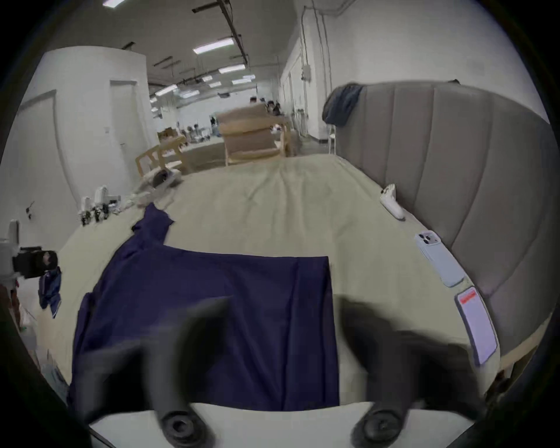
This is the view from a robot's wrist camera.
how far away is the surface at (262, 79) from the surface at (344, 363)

813.8 centimeters

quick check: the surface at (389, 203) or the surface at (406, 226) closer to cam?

the surface at (406, 226)

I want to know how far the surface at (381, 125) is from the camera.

41.7 centimeters

